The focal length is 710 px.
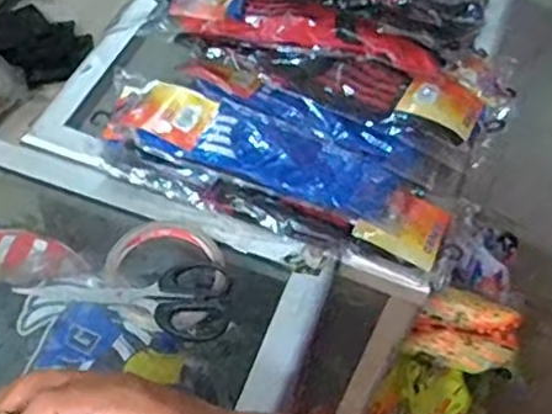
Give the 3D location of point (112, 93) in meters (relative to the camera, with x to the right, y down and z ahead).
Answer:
(-0.149, -0.104, 0.639)

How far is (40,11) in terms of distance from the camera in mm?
2236

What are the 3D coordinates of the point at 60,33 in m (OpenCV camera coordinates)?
(-0.670, -0.538, 2.179)

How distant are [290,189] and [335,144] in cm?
6.6

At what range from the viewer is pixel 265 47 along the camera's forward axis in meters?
0.639

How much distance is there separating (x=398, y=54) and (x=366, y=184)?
136 millimetres

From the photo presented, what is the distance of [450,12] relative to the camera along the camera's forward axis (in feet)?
2.064

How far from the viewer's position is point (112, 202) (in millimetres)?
572

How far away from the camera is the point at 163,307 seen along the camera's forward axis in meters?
0.497

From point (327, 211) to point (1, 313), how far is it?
274 mm

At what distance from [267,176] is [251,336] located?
0.129 m

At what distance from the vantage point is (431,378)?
120.1cm

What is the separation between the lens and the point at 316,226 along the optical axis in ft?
1.839

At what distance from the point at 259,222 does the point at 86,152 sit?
16.8cm

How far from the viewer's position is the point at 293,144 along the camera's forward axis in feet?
1.929

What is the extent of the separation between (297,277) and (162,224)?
0.114m

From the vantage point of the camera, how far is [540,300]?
5.603 feet

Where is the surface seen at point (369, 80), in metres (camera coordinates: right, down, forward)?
(0.081, -0.112, 0.633)
